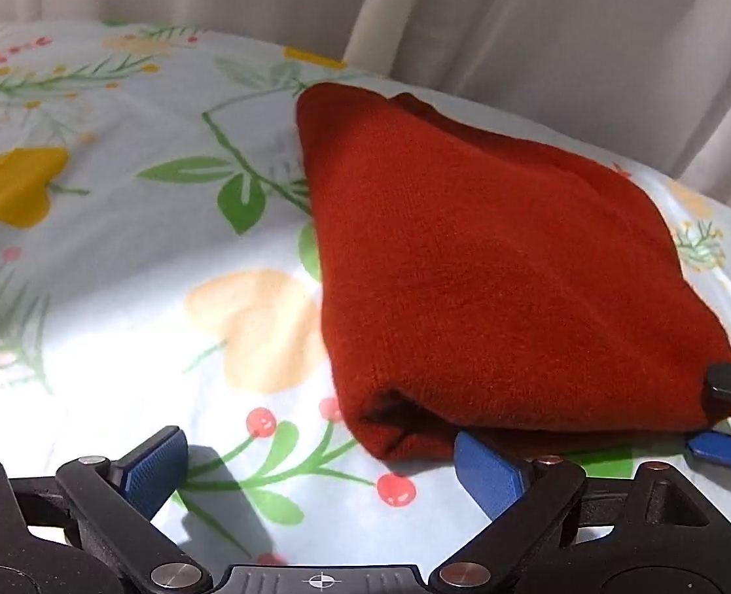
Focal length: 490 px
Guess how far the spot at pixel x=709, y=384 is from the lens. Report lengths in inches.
7.4 in
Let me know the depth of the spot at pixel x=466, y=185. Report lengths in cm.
20.6 cm
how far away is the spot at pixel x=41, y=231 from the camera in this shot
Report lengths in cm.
19.6 cm
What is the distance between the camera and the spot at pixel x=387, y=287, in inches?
6.5 in
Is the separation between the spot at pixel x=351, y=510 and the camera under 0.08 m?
Nope
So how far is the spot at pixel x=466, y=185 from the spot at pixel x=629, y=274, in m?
0.091 m
